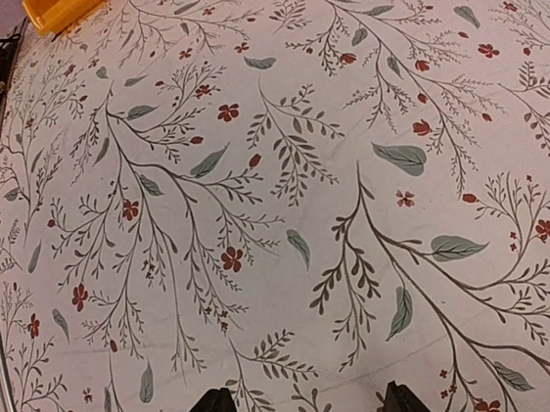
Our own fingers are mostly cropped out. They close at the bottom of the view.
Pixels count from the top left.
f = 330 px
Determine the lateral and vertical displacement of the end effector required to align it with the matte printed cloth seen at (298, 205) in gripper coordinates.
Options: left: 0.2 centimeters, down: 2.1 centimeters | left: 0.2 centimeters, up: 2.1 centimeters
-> left: 0.2 centimeters, up: 2.1 centimeters
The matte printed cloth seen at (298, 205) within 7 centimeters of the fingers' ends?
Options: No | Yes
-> No
